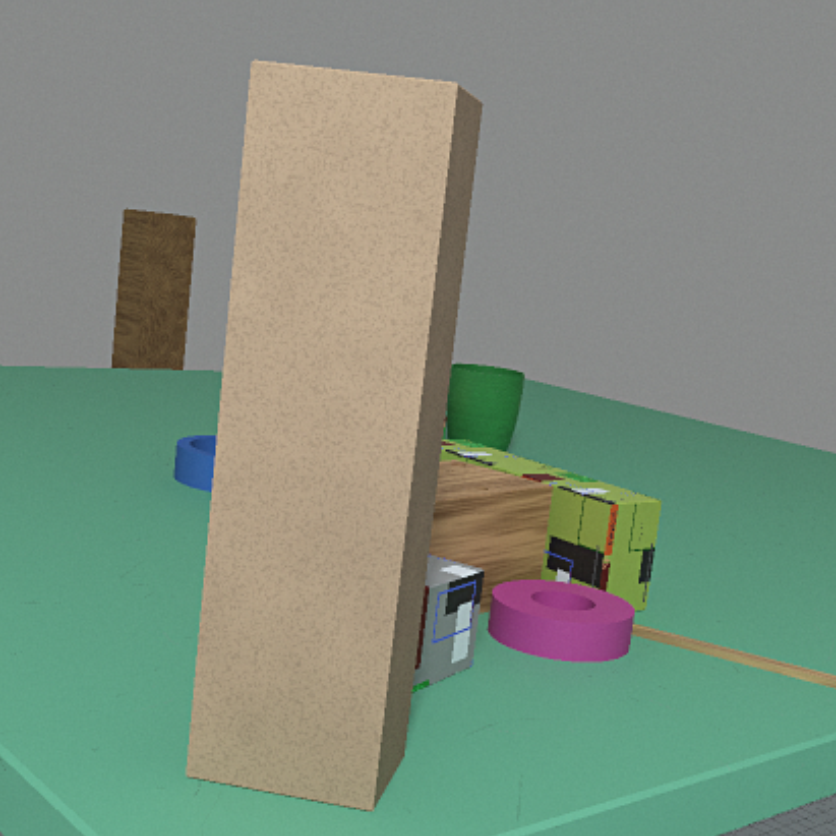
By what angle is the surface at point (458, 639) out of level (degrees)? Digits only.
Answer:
90
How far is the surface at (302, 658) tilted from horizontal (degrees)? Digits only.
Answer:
90
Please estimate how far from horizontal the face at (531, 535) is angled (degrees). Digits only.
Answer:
90
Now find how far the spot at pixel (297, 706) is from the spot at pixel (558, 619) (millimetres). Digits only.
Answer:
204
